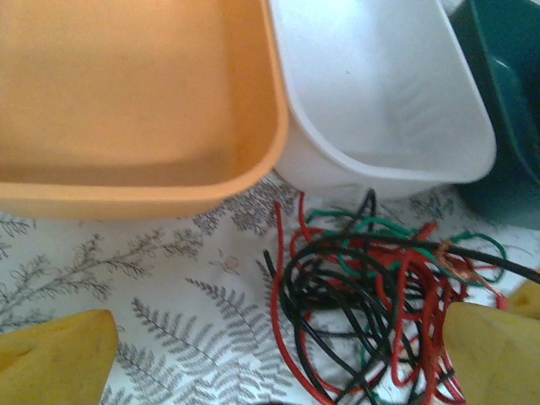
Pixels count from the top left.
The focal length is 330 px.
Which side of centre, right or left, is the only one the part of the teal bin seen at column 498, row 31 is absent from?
left
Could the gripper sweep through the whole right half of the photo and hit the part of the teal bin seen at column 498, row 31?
yes
